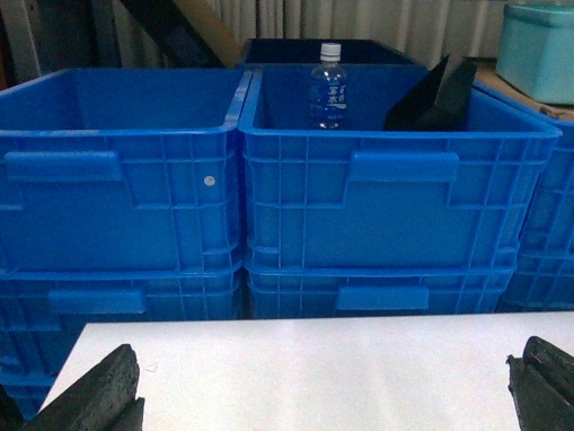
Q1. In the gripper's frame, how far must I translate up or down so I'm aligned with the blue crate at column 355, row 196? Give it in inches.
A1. The up/down move of the end effector in its own frame that lines it up with the blue crate at column 355, row 196 is 4.4in down.

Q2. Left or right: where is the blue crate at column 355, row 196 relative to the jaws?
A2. To grasp the blue crate at column 355, row 196, the jaws have to slide right.

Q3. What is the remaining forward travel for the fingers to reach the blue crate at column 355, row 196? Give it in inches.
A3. The remaining forward travel before the fingers are even with the blue crate at column 355, row 196 is 14.0in.

